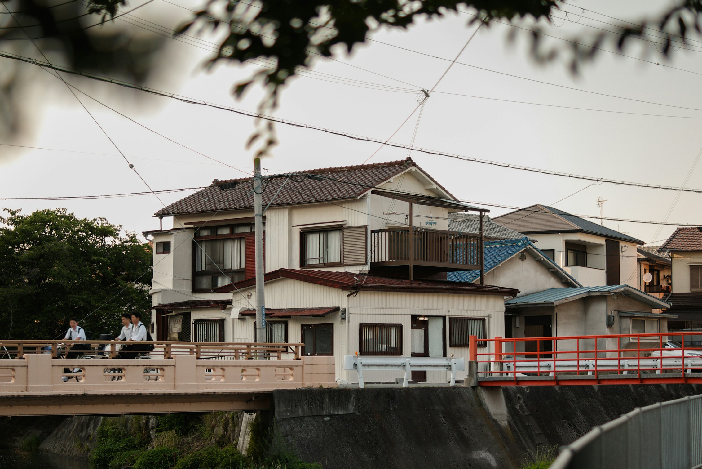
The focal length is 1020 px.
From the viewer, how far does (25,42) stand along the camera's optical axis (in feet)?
5.49

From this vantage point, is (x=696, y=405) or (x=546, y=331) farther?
(x=546, y=331)

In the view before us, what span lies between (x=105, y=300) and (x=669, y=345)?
109ft

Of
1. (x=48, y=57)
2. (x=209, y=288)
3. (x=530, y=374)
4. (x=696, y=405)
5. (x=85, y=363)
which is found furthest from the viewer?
(x=209, y=288)

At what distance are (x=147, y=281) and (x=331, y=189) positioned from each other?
7.47 meters

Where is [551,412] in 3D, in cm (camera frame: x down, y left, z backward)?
(516, -580, -2934)

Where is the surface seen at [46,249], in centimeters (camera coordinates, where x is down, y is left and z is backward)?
(4, 83, -282)

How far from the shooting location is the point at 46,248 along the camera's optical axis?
9.17 ft

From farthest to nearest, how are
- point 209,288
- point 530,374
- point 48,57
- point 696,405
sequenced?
point 209,288
point 530,374
point 696,405
point 48,57

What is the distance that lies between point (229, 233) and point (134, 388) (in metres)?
12.2

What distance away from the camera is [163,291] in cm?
3483

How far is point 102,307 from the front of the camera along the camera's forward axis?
33.8ft

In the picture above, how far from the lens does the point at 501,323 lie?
33436 mm

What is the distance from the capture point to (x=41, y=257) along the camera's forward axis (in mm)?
2930

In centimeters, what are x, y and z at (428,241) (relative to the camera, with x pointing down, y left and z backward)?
(24, -245, -3247)

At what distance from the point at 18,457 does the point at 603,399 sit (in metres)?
20.0

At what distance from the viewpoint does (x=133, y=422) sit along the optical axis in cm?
3353

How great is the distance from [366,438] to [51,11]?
78.4ft

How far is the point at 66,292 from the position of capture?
3.75 metres

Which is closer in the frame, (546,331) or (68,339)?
(68,339)

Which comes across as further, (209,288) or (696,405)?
(209,288)

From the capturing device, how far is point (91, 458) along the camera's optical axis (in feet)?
108

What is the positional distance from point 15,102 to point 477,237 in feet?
108
